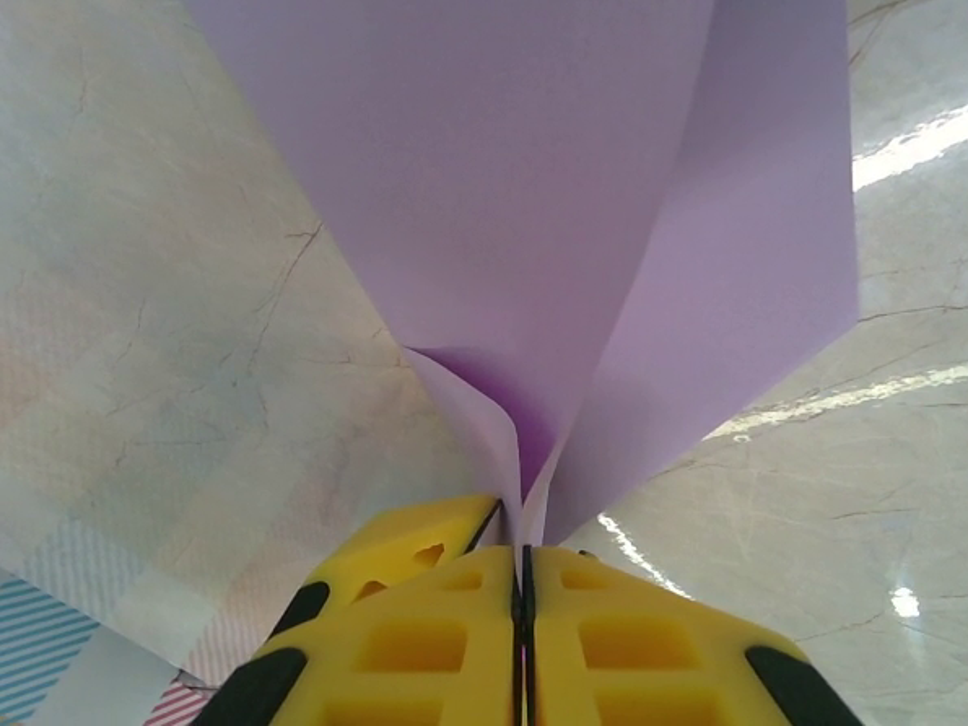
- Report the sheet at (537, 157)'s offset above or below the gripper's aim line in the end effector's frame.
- up: 5.2 cm
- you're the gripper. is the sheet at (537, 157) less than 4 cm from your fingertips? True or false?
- false
